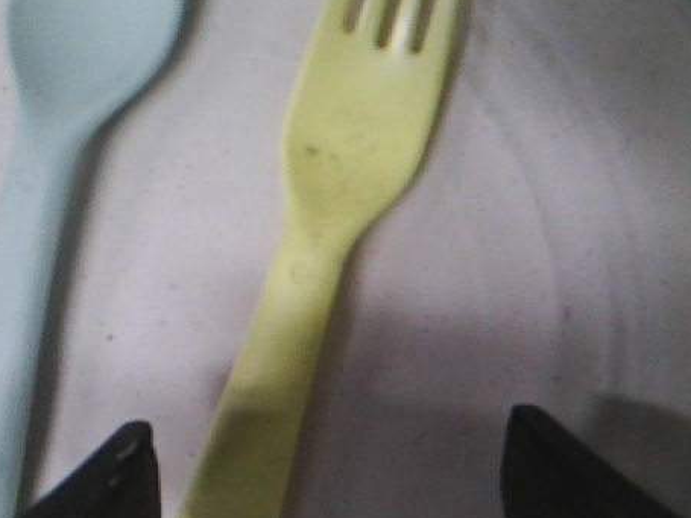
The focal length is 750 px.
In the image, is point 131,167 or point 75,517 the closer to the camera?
point 75,517

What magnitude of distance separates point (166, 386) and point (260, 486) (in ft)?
0.086

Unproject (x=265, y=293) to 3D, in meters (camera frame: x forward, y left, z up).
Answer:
(0.135, 0.015, -0.006)

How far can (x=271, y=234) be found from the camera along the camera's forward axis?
0.138m

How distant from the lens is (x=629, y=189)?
127 millimetres

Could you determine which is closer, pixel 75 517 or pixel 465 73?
pixel 75 517

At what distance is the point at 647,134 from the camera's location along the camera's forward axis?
12.5 centimetres

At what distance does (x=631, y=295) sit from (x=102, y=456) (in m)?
0.088

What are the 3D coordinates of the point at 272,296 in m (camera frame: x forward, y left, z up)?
(0.133, 0.013, -0.007)

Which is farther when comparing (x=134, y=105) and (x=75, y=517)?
(x=134, y=105)

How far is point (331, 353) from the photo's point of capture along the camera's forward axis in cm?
13.7

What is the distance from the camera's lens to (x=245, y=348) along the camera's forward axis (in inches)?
5.29

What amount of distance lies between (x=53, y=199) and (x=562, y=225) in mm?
90

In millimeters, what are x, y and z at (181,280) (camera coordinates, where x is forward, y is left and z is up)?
(140, 31, -4)

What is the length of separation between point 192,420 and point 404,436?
1.57 inches

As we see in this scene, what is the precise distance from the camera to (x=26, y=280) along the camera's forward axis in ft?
0.441

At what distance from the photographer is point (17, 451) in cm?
13.7

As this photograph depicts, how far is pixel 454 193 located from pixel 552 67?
27 mm

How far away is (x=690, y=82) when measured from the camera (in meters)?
0.123

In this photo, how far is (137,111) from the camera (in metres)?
0.139
